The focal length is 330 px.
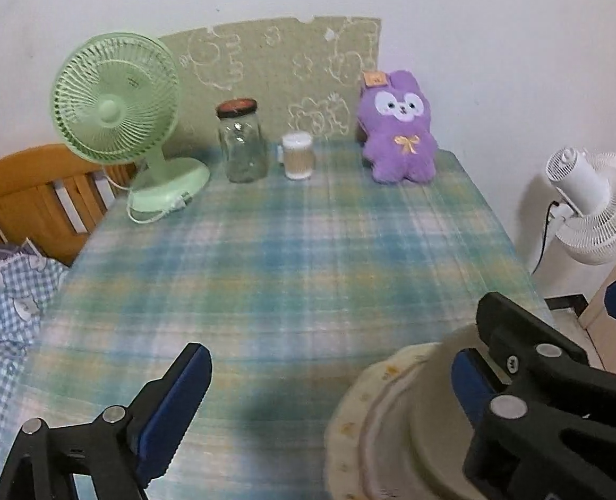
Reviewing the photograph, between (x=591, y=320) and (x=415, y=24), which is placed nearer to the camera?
(x=415, y=24)

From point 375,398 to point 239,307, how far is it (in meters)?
0.195

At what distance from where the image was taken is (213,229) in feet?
1.588

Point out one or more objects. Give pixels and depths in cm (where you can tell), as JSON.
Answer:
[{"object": "purple plush toy", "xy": [398, 128], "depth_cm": 51.3}, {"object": "glass jar", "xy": [242, 141]}, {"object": "bowl", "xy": [438, 423], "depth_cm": 14.9}, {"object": "green desk fan", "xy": [119, 120], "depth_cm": 37.9}, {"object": "plates", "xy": [369, 465], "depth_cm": 19.8}]

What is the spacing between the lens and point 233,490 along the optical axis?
0.222 meters

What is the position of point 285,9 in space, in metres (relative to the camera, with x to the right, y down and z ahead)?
(-0.048, -0.436, 0.475)

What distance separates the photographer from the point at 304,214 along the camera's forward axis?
0.497m

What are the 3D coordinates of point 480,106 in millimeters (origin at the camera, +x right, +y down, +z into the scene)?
(368, -313, 586)

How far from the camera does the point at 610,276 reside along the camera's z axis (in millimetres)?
879

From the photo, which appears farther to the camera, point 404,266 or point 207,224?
point 207,224

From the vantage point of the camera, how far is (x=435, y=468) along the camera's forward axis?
0.421 ft

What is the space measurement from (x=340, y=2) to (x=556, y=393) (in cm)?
63.2

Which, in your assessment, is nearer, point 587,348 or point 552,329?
point 552,329

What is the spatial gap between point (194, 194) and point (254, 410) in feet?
1.327

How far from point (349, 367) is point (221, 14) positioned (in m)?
0.612

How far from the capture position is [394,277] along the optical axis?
0.393m

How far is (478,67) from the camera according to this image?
52.6 cm

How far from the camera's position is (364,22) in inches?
19.23
